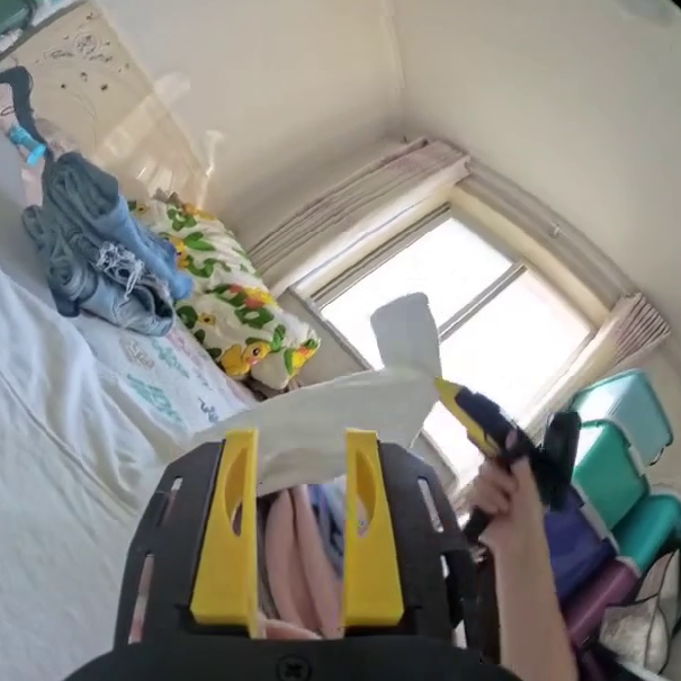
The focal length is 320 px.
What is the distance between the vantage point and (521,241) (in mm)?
2143

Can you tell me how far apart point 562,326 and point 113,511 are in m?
2.42

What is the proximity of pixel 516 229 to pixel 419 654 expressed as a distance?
260.0 cm

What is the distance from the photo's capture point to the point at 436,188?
225.2cm

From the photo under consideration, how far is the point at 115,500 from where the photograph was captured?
0.15 m

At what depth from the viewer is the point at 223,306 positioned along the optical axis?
108.7 cm

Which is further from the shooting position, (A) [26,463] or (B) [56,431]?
(B) [56,431]

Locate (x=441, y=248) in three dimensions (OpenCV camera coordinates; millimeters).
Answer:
(745, -700, 2295)

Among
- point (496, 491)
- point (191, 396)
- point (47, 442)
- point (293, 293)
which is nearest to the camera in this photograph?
point (47, 442)

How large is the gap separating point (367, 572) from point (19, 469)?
0.598 feet

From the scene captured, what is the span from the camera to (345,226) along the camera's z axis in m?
1.97

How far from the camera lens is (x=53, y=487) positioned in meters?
0.11

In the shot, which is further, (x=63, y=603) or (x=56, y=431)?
(x=56, y=431)

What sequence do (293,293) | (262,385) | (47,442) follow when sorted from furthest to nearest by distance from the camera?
(293,293), (262,385), (47,442)

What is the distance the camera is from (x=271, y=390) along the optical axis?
1253mm

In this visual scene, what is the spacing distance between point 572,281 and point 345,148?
6.233 feet

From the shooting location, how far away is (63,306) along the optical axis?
0.974ft

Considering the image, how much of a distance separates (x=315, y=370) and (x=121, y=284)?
1360 millimetres

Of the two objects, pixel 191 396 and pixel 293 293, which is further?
pixel 293 293

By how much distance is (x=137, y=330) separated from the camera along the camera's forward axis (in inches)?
18.45

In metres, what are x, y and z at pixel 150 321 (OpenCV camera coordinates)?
(-0.309, -0.046, 0.467)

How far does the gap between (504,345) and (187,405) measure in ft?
6.23

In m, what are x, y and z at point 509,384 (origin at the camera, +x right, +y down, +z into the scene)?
(1.002, 0.212, 1.734)
